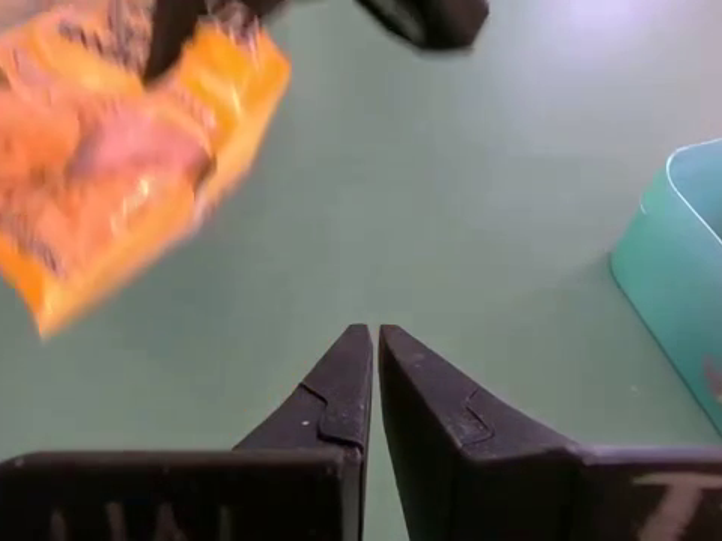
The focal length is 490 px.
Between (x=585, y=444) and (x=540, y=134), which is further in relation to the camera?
(x=540, y=134)

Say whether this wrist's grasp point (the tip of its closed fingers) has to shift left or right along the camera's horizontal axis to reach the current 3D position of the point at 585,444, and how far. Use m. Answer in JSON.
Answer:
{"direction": "right", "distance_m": 0.089}

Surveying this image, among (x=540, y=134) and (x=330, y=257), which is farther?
(x=540, y=134)

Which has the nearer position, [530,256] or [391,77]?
[530,256]

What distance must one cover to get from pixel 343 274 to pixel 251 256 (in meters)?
0.047

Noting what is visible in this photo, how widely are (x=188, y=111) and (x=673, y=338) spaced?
221mm

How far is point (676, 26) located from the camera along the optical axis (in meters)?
0.359

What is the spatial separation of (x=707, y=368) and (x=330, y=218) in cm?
18.1

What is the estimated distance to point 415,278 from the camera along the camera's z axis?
243mm

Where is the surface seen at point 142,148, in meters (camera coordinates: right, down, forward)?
(-0.062, -0.035, 0.136)

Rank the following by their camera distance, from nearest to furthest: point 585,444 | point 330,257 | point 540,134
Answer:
point 585,444, point 330,257, point 540,134

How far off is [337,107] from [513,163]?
110 mm

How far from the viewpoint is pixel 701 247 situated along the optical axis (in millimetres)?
190

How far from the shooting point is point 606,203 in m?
0.273

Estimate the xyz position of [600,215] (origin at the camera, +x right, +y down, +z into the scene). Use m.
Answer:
(0.129, -0.030, 0.269)

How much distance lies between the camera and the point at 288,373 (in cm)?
21.5

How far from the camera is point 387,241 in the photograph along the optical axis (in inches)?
9.95

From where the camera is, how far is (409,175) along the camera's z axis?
27.6 cm

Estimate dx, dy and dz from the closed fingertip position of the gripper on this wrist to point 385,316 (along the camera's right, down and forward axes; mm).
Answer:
(6, 3, 122)

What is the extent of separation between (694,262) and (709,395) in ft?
0.202

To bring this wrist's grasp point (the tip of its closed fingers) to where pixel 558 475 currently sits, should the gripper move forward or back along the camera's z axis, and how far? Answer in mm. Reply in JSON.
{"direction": "back", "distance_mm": 69}

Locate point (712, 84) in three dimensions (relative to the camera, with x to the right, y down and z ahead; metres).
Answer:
(0.229, -0.121, 0.328)

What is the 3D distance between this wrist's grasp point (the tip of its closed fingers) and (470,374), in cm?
12.2

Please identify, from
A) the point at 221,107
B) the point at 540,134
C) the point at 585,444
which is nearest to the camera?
the point at 221,107

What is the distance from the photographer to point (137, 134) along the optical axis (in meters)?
0.139

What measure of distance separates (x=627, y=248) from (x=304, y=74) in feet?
0.705

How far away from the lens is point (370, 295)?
0.776 ft
